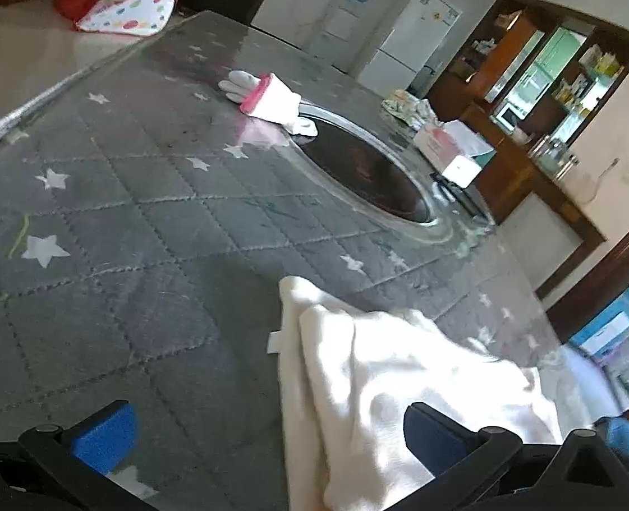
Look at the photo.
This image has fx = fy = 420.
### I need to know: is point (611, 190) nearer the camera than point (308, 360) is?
no

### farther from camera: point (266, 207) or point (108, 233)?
point (266, 207)

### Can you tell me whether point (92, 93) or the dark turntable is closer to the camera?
point (92, 93)

